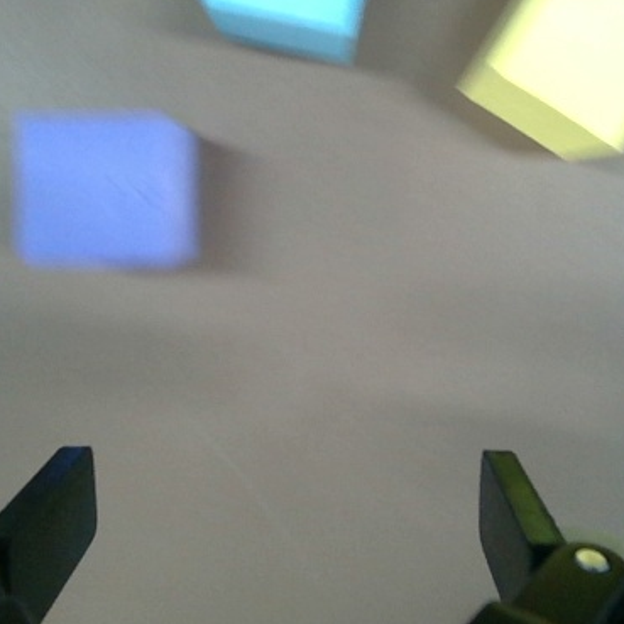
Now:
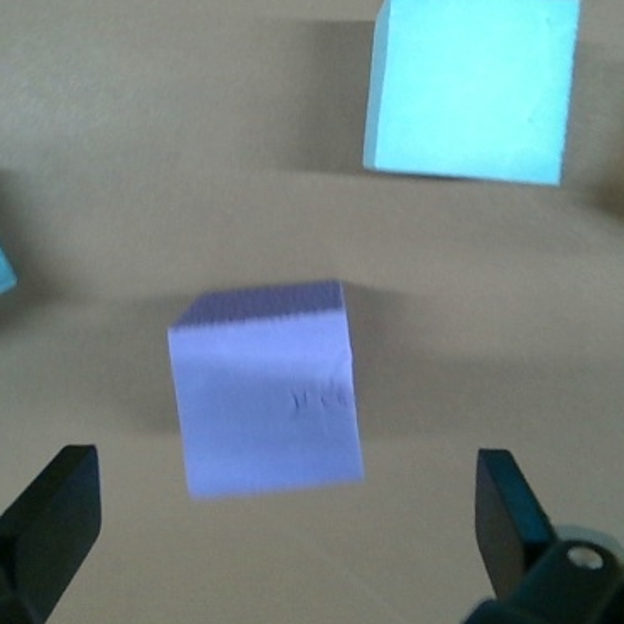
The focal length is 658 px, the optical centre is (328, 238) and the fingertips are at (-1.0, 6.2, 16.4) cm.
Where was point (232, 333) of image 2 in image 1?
[74, 130]
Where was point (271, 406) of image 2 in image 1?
[100, 195]
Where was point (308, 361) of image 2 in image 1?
[135, 160]
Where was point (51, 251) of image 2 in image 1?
out of view
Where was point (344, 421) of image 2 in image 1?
[160, 214]
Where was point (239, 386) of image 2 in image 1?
[75, 174]
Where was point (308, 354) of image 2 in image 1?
[136, 155]
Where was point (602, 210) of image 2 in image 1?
[427, 102]
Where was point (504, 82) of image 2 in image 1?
out of view
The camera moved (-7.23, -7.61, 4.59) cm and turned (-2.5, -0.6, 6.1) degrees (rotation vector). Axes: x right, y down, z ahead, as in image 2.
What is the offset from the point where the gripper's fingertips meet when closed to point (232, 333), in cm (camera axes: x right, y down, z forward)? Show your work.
In image 1: (74, 130)
Lens distortion: small
With the camera's turn undone = (74, 130) rotated by (2.5, 0.6, -6.1) degrees = (68, 128)
Disparity in y = 128 - 333 = -205 px
Pixels from centre = 128 - 238 = -110 px
Depth = (focal length * move down - pixels from centre * move ahead) / disparity = (658 * (-7.61) - (-110) * 4.59) / (-205) = (-5007.38 - (-504.9)) / (-205) = -4502.48 / (-205) = 22.0 cm
Right of the camera = (x - centre x) * depth / focal length = (232 - 328) * 22.0 / 658 = -3.2 cm
Down from the camera = (y - centre y) * depth / focal length = (333 - 238) * 22.0 / 658 = 3.2 cm
From the fingertips = (right, down, depth) - fingertips = (-3.2, 3.2, 22.0) - (-1.0, 6.2, 16.4) = (-2.2, -3.0, 5.6) cm
Would closing now pinch that exact spot? no
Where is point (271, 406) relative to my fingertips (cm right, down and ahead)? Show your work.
In image 1: (100, 195)
Lens distortion: small
With the camera's turn undone = (100, 195) rotated by (2.5, 0.6, -6.1) degrees = (102, 190)
Disparity in y = 190 - 406 = -216 px
Pixels from centre = 190 - 238 = -48 px
Depth = (focal length * move down - pixels from centre * move ahead) / disparity = (658 * (-7.61) - (-48) * 4.59) / (-216) = (-5007.38 - (-220.32)) / (-216) = -4787.06 / (-216) = 22.2 cm
Right of the camera = (x - centre x) * depth / focal length = (271 - 328) * 22.2 / 658 = -1.9 cm
Down from the camera = (y - centre y) * depth / focal length = (406 - 238) * 22.2 / 658 = 5.7 cm
From the fingertips = (right, down, depth) - fingertips = (-1.9, 5.7, 22.2) - (-1.0, 6.2, 16.4) = (-0.9, -0.5, 5.8) cm
Would closing now pinch that exact spot? no
